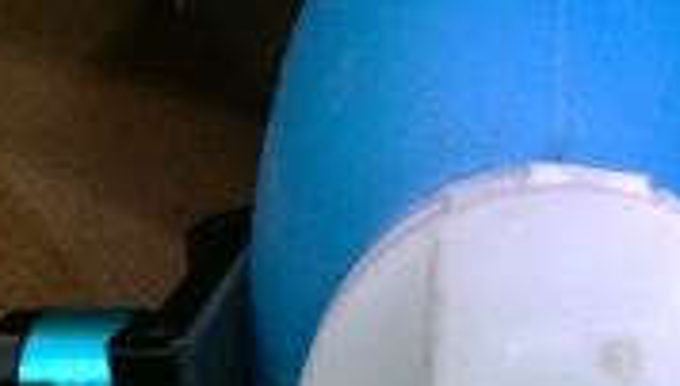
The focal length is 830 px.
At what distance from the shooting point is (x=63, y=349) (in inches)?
3.01

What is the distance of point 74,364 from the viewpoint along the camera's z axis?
76 mm

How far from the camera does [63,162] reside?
125mm

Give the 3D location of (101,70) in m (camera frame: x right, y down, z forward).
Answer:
(-0.043, -0.022, 0.161)

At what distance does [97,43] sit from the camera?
0.169 m

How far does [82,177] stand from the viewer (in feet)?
0.417

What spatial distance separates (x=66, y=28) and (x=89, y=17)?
16 mm

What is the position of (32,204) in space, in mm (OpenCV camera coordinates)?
(-38, 2, 111)

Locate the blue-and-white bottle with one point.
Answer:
[532,227]

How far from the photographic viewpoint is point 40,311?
0.081m

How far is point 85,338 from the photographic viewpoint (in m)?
0.077

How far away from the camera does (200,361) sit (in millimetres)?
76
